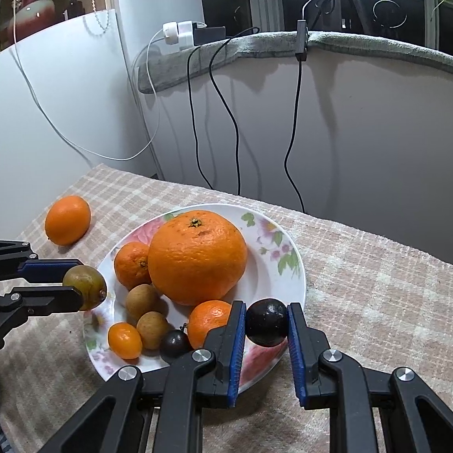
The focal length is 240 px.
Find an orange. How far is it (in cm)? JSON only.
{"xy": [197, 254], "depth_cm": 15.0}
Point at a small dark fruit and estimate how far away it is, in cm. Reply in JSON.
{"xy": [266, 316], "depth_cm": 11.1}
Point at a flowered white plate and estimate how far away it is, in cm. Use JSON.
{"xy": [276, 274], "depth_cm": 17.7}
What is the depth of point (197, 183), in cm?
60.8
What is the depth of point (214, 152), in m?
0.505
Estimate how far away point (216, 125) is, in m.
0.447
